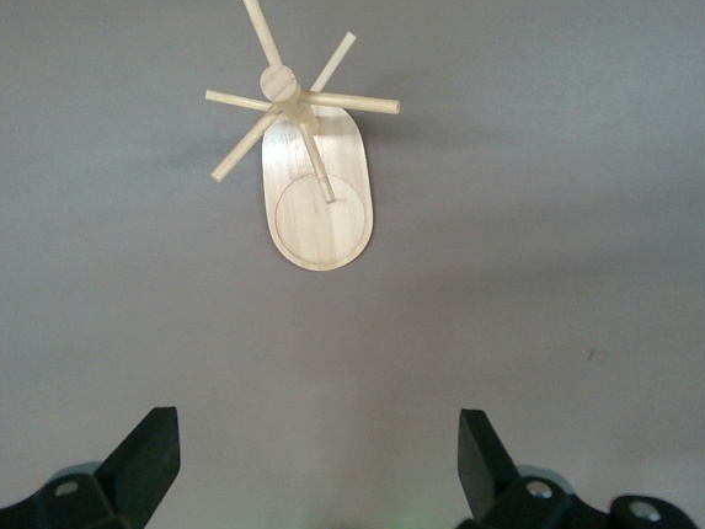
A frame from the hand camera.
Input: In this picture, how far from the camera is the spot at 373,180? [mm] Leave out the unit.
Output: 623
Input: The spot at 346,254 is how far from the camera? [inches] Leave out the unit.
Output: 24.8
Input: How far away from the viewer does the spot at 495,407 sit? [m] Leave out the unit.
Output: 0.685
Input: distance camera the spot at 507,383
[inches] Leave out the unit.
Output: 26.7
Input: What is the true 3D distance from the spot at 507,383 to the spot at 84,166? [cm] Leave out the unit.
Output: 64.5
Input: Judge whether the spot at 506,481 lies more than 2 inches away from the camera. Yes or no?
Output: Yes.
